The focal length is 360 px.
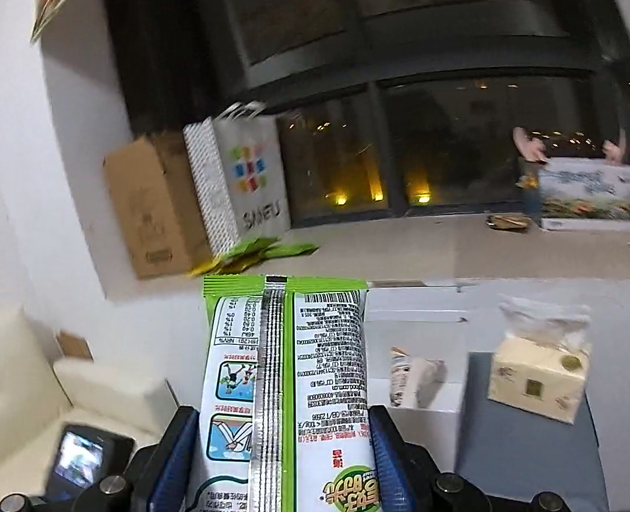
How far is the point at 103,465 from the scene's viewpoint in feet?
0.685

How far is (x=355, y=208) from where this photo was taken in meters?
1.148

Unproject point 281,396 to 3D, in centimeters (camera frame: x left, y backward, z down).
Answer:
(1.0, -10.8, 4.5)

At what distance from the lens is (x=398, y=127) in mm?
1008

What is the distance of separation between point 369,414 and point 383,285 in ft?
1.579

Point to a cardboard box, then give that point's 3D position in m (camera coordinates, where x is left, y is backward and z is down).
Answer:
[152,211], at (0.431, -0.898, -0.134)

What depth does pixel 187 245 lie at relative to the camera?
914 mm

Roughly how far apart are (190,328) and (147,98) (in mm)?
926

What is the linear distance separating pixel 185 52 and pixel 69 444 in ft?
4.938

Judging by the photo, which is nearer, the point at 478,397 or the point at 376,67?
the point at 478,397

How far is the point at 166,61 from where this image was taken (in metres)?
1.181

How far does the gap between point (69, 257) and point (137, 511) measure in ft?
3.651

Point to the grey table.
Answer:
(524, 478)

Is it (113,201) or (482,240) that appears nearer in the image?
(482,240)

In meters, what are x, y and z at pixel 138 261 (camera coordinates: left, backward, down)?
(0.518, -0.972, 0.001)

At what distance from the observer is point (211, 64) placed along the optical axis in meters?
1.332

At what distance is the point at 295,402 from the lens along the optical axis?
10.6 cm

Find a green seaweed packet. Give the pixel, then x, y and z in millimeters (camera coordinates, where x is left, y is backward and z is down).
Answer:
(285, 444), at (8, -95, 55)

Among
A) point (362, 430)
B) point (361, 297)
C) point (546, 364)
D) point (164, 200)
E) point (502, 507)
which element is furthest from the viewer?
point (164, 200)

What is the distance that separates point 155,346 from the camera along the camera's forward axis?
0.865 metres
